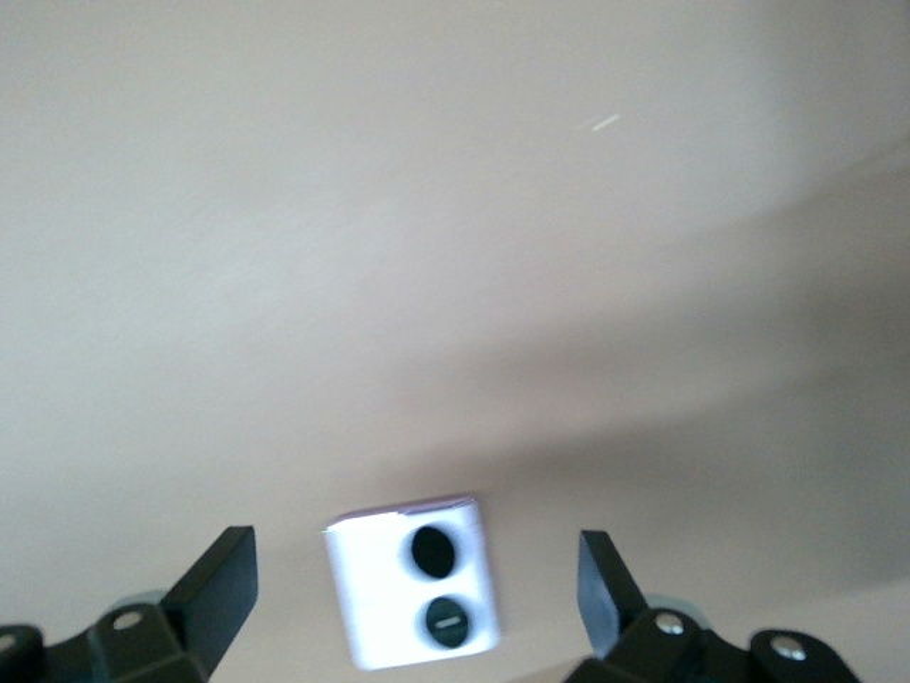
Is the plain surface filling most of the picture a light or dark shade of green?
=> It isn't green; it is a beige-grey colour.
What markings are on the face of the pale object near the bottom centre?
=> two dark circles
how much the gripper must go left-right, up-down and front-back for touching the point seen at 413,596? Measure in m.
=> 0.013 to the left / 0.091 down / 0.122 forward
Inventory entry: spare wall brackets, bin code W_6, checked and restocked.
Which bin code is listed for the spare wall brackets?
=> W_6
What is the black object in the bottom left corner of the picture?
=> a gripper finger
